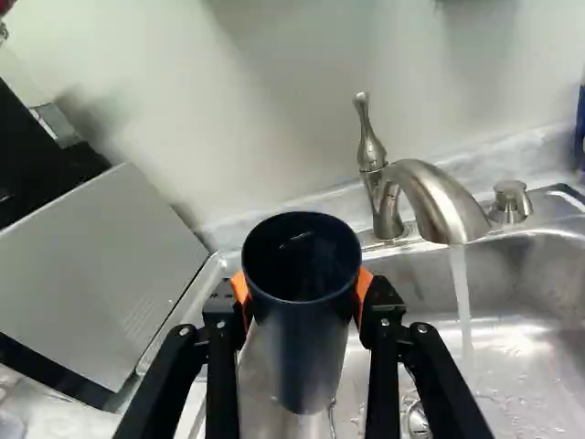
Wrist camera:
[request] the little round metal knob at pixel (510, 201), width
No need to be exact.
[reply] 6 cm.
[request] Is the tap at pixel (439, 198) nearer the camera than the little round metal knob at pixel (510, 201), or is it the reverse?
[reply] The tap.
